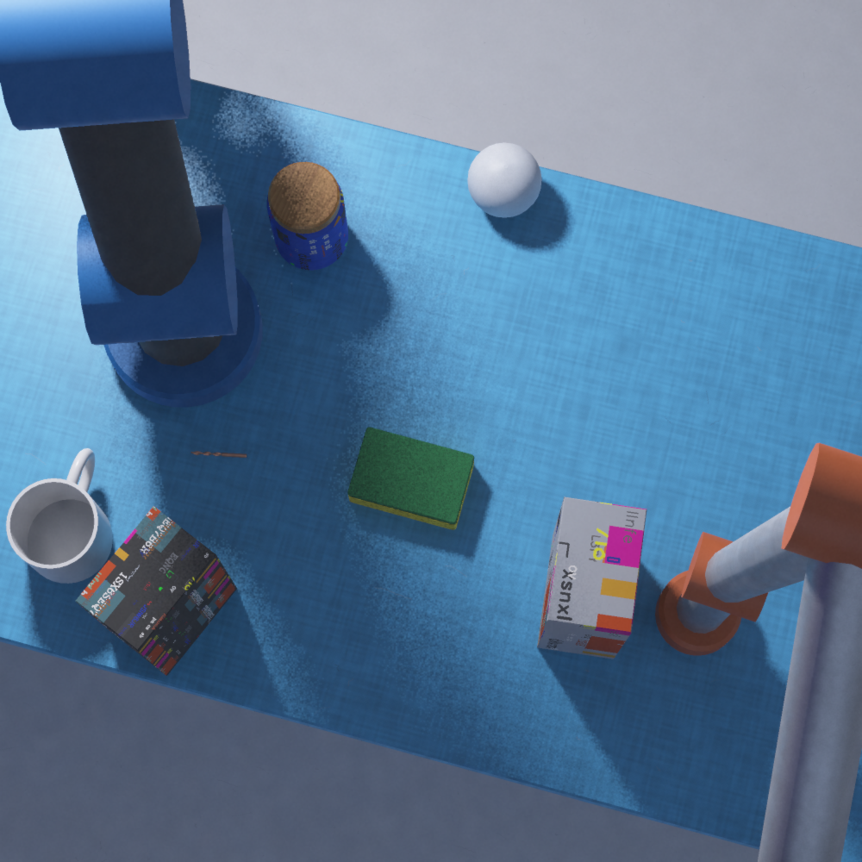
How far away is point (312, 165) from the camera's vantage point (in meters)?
1.659

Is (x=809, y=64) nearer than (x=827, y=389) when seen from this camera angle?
No

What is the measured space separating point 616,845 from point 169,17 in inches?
52.12

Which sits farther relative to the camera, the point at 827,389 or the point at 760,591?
the point at 827,389

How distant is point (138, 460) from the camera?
1707 millimetres

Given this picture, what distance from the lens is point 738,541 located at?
1.276 m

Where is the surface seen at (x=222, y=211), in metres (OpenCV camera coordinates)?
(-0.168, -0.177, 1.550)

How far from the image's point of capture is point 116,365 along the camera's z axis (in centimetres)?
169.3

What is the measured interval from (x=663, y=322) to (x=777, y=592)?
0.860 feet

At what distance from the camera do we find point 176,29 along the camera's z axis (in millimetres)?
1292

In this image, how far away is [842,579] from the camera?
905mm

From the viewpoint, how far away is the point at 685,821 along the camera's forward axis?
1.629 meters

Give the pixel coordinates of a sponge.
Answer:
(410, 477)

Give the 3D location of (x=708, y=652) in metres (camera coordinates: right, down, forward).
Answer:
(0.237, 0.190, 1.648)

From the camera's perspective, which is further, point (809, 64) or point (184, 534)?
point (809, 64)

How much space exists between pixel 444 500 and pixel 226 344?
0.237m

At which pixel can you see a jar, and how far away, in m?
(308, 215), 1.648 m

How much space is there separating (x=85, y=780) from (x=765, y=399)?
101.6cm

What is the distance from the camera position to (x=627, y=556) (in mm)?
1521
